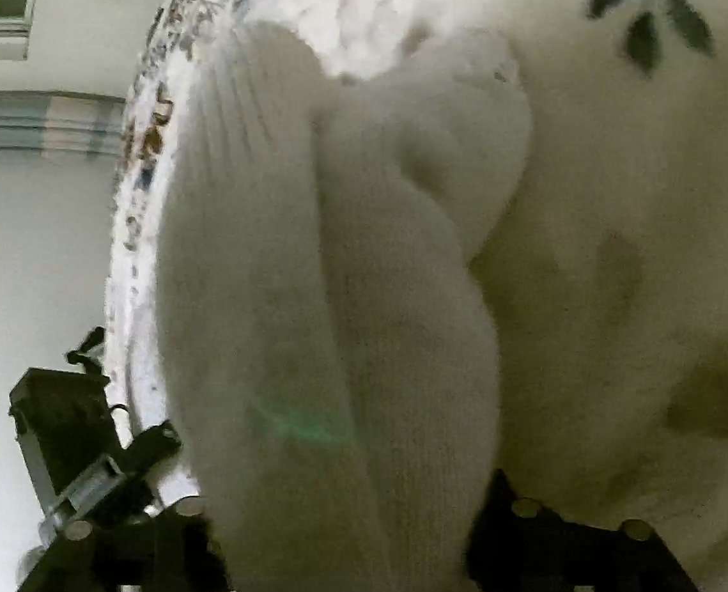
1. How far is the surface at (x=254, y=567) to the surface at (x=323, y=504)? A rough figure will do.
Roughly 2 cm in a straight line.
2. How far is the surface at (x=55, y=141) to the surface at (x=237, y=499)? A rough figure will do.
Roughly 185 cm in a straight line.
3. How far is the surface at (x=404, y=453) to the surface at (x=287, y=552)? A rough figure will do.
Roughly 3 cm in a straight line.
